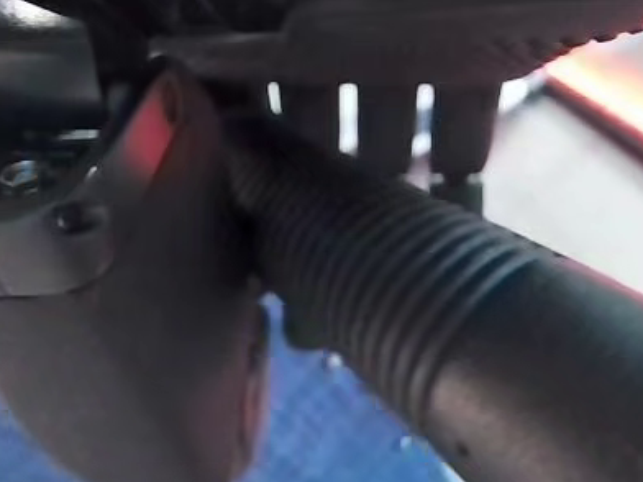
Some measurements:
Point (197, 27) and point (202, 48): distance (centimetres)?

It comes to 0.6 centimeters.

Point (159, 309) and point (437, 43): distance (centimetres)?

It comes to 5.2 centimeters.

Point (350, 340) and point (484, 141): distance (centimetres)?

It comes to 6.5 centimeters.

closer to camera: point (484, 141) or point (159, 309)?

The nearer one is point (159, 309).

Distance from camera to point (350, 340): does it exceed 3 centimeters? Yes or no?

yes

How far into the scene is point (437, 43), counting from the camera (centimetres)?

Approximately 6.4 centimeters.

